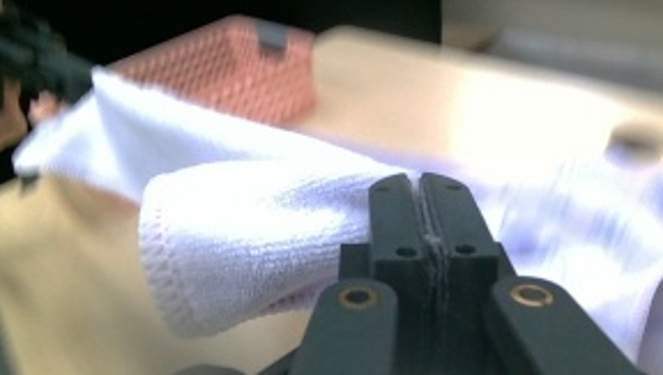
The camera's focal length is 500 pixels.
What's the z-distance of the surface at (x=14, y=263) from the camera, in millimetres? Maybe 520 millimetres.
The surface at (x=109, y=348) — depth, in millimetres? About 397 millimetres.
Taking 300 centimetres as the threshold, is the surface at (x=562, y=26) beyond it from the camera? nope
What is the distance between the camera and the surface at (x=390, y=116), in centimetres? The camera is 59.6 centimetres from the surface at (x=390, y=116).
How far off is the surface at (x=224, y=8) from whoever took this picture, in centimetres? Looks like 114.5 centimetres.
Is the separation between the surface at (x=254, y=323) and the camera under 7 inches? nope
